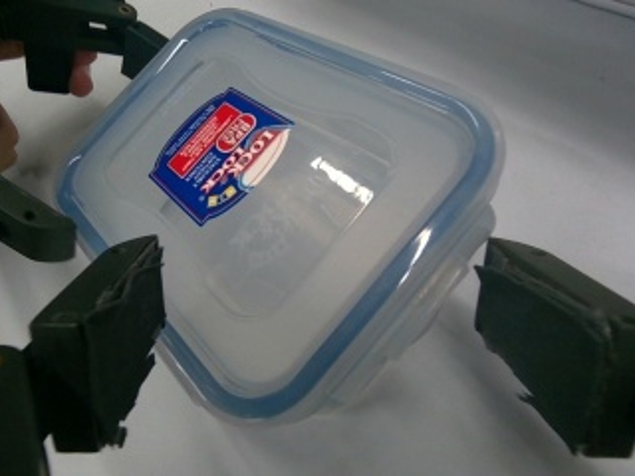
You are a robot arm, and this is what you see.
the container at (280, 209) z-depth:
4.1 inches
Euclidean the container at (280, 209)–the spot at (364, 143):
1.0 inches
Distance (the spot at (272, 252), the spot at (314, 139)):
1.2 inches
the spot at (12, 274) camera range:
8.0 inches
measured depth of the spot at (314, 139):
4.3 inches
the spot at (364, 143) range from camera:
4.1 inches
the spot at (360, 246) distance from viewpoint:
3.7 inches
